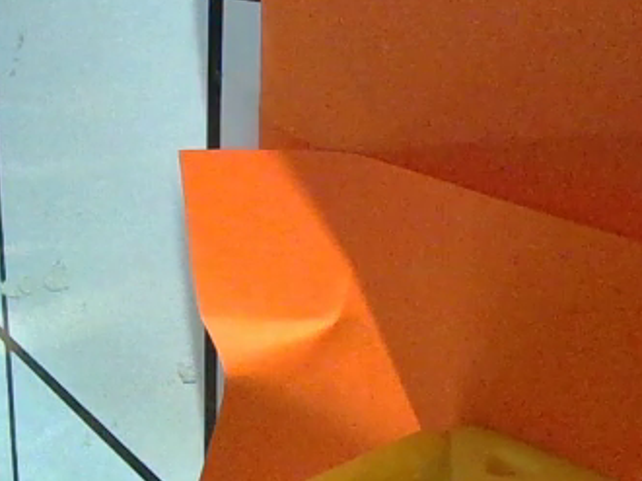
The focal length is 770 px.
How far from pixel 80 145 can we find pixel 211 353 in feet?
0.184

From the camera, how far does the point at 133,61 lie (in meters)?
0.142

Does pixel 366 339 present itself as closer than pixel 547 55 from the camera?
No

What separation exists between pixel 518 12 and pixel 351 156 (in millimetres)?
30

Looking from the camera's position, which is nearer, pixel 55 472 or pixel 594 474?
pixel 594 474

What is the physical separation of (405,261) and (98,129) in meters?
0.088

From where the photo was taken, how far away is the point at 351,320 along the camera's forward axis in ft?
0.346

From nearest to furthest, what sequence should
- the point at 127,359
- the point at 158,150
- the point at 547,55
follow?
the point at 547,55 < the point at 158,150 < the point at 127,359

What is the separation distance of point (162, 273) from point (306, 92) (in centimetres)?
5.7

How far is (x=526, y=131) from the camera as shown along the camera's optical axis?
78 millimetres

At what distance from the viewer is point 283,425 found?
0.121 m

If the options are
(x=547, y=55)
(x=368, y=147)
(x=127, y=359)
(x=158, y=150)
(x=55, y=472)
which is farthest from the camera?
(x=55, y=472)

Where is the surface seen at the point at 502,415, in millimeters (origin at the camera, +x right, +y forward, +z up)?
(20, 85, -19)

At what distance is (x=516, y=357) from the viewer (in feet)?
0.267

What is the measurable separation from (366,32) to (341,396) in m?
0.050

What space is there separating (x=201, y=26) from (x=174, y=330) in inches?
2.23

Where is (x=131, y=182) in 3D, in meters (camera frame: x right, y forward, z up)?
(-0.035, 0.151, 0.011)

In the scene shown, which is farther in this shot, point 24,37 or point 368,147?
point 24,37

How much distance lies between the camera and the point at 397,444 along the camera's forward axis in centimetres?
8.6

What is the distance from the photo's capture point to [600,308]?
7.2cm

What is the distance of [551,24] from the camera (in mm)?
74

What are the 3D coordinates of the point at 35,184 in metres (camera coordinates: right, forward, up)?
(-0.065, 0.188, 0.013)

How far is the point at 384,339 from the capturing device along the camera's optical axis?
100 mm
